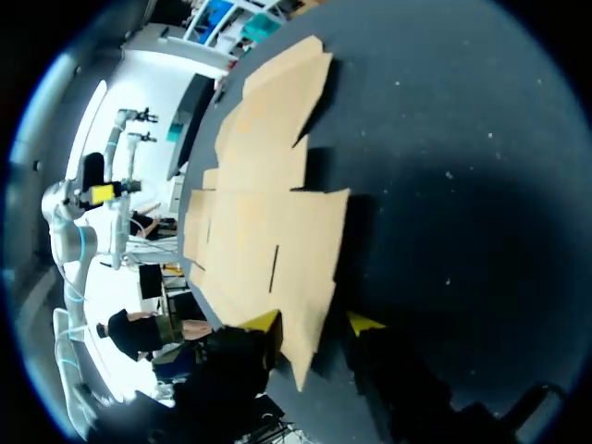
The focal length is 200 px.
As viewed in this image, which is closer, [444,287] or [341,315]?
[444,287]

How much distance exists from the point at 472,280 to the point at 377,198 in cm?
7.1

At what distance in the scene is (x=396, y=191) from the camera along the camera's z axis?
0.099 m

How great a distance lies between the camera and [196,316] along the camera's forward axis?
2184 mm

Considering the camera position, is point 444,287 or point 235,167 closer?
point 444,287

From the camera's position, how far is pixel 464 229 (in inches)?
2.85

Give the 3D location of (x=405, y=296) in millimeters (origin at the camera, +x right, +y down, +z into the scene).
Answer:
(51, 31, 91)

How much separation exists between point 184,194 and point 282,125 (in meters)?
0.511

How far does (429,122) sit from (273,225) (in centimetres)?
14.8

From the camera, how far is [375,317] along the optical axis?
4.02 inches

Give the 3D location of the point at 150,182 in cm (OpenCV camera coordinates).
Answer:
(-233.0, -80.5, 203.9)

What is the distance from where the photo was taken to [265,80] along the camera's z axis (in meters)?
0.221

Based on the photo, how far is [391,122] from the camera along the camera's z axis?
10.1cm

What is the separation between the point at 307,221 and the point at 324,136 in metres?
0.070

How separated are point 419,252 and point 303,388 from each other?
0.488ft

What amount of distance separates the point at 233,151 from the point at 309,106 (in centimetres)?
15.4

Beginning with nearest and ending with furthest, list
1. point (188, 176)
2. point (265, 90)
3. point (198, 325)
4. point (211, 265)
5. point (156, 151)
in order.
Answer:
point (265, 90) → point (211, 265) → point (188, 176) → point (198, 325) → point (156, 151)

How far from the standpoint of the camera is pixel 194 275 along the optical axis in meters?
0.328

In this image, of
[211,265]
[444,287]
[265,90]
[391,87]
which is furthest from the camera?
[211,265]

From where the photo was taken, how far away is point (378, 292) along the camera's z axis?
103 millimetres

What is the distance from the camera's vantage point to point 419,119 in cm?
8.8

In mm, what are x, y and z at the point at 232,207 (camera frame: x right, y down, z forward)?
(-99, -39, 234)
